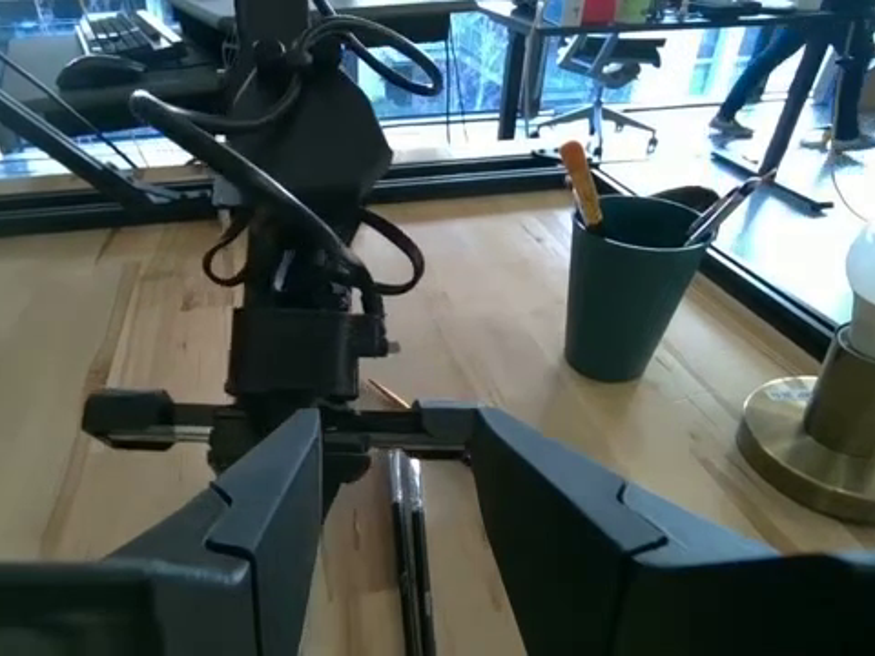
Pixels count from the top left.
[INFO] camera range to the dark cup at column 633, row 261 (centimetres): 33.8
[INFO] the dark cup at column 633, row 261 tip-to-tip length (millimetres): 120
